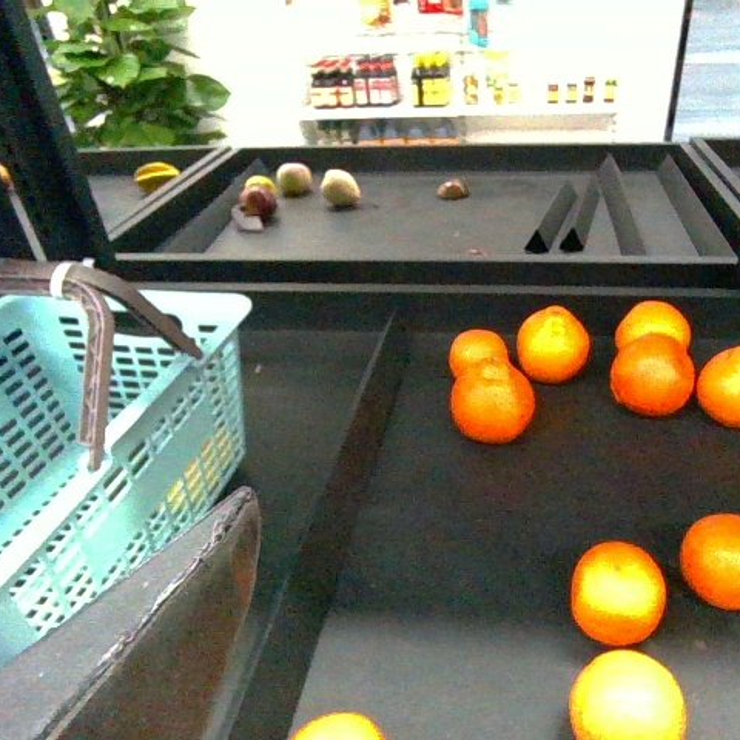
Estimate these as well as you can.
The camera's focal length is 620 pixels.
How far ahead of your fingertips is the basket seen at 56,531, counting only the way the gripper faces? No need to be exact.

20 cm

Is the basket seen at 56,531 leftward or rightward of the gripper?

left

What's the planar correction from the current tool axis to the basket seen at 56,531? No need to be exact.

left 26 cm, down 20 cm

